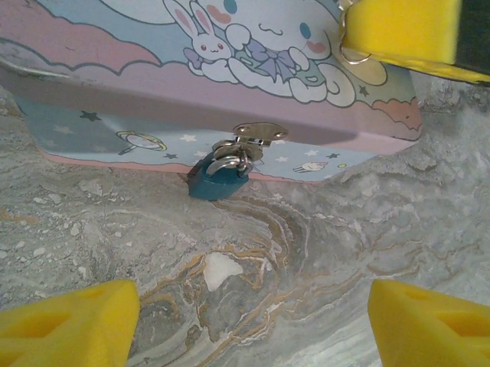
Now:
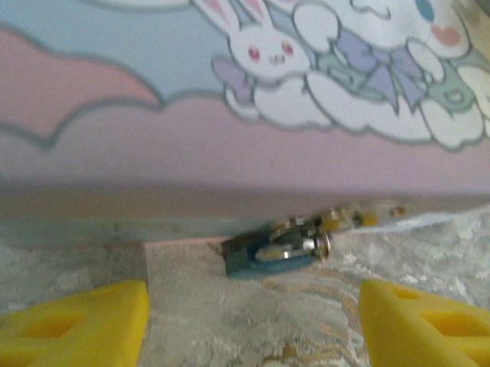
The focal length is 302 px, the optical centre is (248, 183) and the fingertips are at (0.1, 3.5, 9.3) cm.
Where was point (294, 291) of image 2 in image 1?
[235, 212]
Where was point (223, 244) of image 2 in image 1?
[188, 174]
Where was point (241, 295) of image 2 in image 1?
[199, 209]
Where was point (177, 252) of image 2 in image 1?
[157, 177]
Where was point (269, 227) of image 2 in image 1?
[213, 149]
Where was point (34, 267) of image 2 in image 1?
[64, 174]
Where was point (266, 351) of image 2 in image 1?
[213, 245]
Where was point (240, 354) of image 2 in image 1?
[196, 245]
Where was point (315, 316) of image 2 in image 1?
[249, 229]
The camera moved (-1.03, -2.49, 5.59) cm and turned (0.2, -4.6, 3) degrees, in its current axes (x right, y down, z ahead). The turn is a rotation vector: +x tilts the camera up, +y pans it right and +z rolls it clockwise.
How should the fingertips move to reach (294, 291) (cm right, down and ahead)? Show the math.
Same point in image 1: (235, 212)
Lens distortion: small
With the camera's turn undone = (235, 212) rotated by (-0.2, 4.6, -3) degrees = (261, 213)
Shift in y = 213 − 291 = -78 px
Pixels from centre = 213 − 183 = 30 px
Depth = (focal length × move down − pixels from centre × move ahead) ÷ shift = (302 × (-2.49) − 30 × 5.59) ÷ (-78) = (-751.98 − 167.7) ÷ (-78) = -919.68 ÷ (-78) = 11.8 cm
Right of the camera = (x − centre x) × depth ÷ focal length = (294 − 248) × 11.8 ÷ 302 = 1.8 cm
Down from the camera = (y − centre y) × depth ÷ focal length = (291 − 183) × 11.8 ÷ 302 = 4.2 cm
Offset = (right, down, depth) − fingertips = (1.8, 4.2, 11.8) − (0.1, 3.5, 9.3) = (1.7, 0.7, 2.5) cm
Between the fingers? no
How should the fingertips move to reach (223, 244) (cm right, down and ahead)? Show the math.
Same point in image 1: (188, 174)
Lens distortion: small
With the camera's turn undone = (188, 174) rotated by (-0.2, 4.6, -3) degrees = (212, 178)
Shift in y = 178 − 244 = -66 px
Pixels from centre = 178 − 183 = -5 px
Depth = (focal length × move down − pixels from centre × move ahead) ÷ shift = (302 × (-2.49) − (-5) × 5.59) ÷ (-66) = (-751.98 − (-27.95)) ÷ (-66) = -724.03 ÷ (-66) = 11.0 cm
Right of the camera = (x − centre x) × depth ÷ focal length = (223 − 248) × 11.0 ÷ 302 = -0.9 cm
Down from the camera = (y − centre y) × depth ÷ focal length = (244 − 183) × 11.0 ÷ 302 = 2.2 cm
Offset = (right, down, depth) − fingertips = (-0.9, 2.2, 11.0) − (0.1, 3.5, 9.3) = (-1.0, -1.3, 1.7) cm
Between the fingers? no
